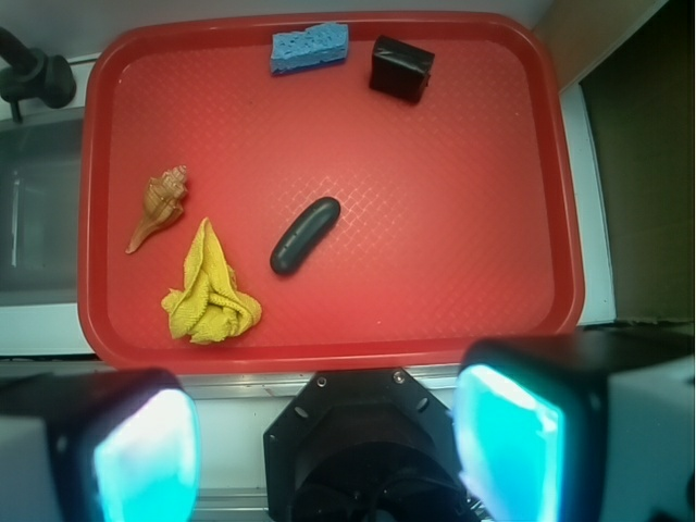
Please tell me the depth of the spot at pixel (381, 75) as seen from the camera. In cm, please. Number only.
28.4
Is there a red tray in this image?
yes
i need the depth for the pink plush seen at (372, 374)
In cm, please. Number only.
not in view
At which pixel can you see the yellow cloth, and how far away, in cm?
(208, 288), 26.4 cm
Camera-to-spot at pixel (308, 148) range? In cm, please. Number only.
29.9
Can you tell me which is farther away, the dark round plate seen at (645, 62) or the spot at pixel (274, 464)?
no dark round plate in this image
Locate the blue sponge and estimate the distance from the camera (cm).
(310, 48), 28.8 cm
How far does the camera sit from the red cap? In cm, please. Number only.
not found
